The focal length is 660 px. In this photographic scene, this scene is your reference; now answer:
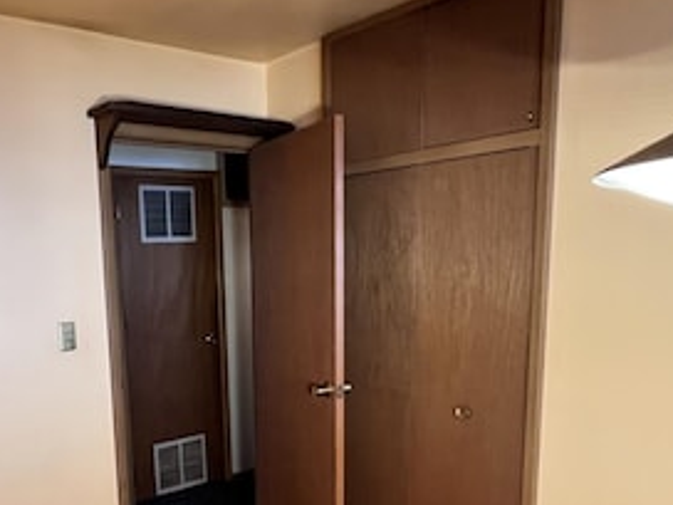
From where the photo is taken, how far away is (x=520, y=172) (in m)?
2.16

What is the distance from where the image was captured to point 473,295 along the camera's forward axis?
226cm

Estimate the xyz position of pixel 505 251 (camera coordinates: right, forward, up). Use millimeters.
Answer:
(501, 2186, -18)

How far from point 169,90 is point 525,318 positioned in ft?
5.29

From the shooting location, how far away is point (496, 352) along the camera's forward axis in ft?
7.22

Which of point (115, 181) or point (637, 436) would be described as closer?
point (637, 436)

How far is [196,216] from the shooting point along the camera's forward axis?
3.94 metres

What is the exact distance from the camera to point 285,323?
2662 millimetres

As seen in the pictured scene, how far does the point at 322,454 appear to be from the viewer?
95.8 inches

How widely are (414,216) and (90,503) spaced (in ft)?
5.36

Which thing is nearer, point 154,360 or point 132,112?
point 132,112

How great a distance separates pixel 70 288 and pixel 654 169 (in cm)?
204

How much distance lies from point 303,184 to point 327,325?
535mm

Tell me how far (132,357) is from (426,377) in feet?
6.40

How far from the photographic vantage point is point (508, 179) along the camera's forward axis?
2191mm

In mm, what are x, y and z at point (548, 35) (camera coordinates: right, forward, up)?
(564, 2118, 577)

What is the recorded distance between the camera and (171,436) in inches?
150

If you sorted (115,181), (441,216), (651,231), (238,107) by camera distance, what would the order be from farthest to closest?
(115,181)
(238,107)
(441,216)
(651,231)

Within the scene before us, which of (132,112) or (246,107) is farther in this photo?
(246,107)

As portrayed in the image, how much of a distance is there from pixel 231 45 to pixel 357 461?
174 cm

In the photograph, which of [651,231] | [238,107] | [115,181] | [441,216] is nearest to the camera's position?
[651,231]

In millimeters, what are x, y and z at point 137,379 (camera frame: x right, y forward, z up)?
(-1164, 3660, -742)

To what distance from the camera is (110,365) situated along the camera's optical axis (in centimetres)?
246
